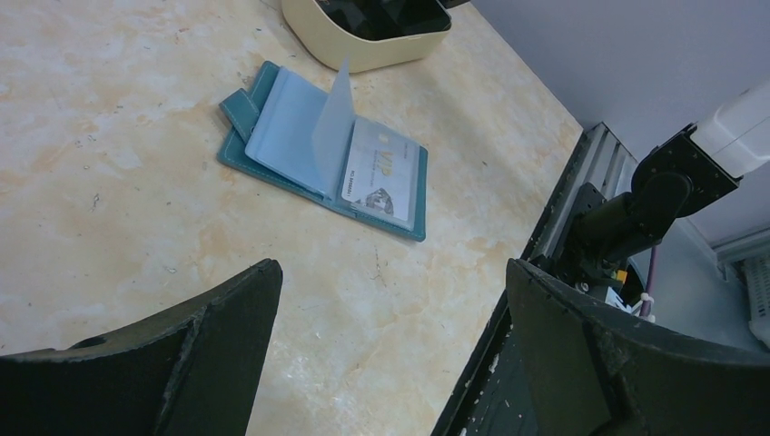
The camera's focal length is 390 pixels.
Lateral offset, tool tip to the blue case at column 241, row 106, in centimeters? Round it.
left by 10
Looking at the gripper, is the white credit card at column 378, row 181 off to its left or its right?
left
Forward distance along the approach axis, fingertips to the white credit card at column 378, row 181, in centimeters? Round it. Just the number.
14
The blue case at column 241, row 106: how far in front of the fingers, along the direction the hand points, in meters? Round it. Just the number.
0.14
